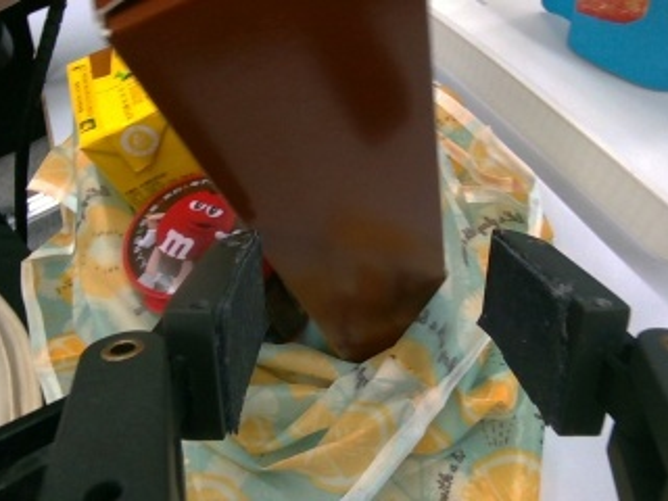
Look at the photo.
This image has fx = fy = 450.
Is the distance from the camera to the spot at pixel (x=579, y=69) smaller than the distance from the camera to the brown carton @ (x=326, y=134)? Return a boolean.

False

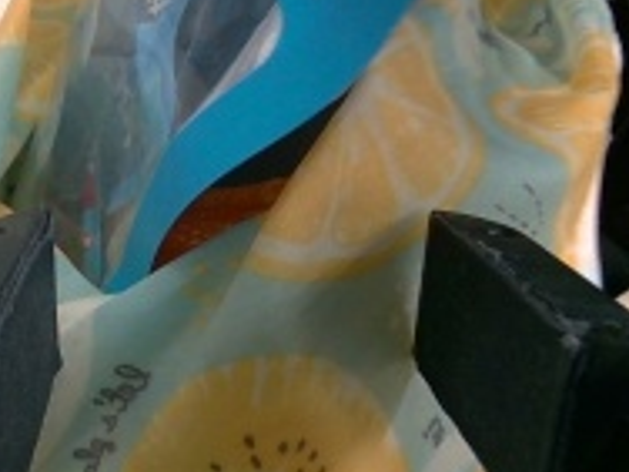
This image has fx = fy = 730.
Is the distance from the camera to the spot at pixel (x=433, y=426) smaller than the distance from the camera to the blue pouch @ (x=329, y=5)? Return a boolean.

False

